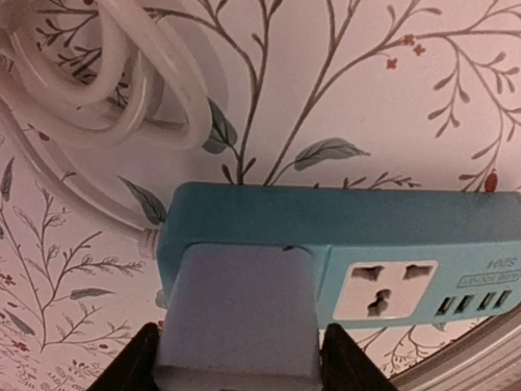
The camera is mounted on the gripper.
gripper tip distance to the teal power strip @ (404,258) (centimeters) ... 6
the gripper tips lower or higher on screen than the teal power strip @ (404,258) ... lower
